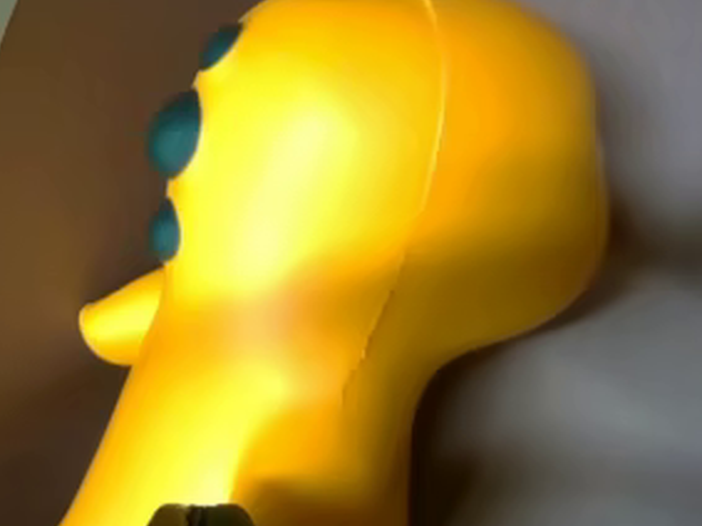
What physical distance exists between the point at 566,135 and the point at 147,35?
0.08 meters

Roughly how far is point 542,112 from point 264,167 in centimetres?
3.9

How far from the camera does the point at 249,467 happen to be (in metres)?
0.12

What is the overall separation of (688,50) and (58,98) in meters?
0.11

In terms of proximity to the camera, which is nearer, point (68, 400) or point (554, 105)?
point (554, 105)

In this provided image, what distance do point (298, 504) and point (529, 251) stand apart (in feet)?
0.16

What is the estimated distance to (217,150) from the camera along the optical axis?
12.0 centimetres

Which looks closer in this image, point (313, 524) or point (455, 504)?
point (313, 524)

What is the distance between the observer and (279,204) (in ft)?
0.38

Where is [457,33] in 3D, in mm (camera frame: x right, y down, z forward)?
(14, -32, 116)

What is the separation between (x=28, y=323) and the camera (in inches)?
6.43

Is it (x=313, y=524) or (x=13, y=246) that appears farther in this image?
(x=13, y=246)

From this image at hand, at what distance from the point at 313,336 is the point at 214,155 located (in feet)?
0.10

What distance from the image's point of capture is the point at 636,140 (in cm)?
15.4

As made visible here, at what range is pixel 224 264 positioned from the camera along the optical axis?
0.388 ft

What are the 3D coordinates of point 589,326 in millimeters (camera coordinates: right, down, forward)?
(41, 11, 155)

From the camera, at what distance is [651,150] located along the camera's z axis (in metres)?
0.15

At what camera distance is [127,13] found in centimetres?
14.9

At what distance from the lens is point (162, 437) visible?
0.391 ft

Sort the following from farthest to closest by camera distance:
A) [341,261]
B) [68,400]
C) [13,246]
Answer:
[68,400] > [13,246] > [341,261]

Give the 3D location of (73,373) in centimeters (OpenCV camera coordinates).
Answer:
(-6.4, 2.6, 17.7)

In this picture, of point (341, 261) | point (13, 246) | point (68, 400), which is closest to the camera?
point (341, 261)
